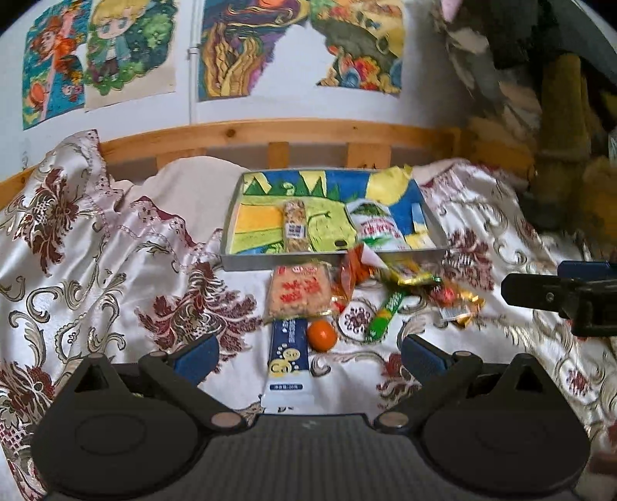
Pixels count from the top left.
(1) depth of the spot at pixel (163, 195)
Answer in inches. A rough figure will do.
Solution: 18
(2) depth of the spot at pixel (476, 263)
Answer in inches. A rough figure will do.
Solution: 15
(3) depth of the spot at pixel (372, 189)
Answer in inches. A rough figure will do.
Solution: 23
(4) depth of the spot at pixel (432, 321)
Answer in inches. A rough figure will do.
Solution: 12
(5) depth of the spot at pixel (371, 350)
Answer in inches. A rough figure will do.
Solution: 11
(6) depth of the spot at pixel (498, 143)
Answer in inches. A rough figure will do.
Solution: 23
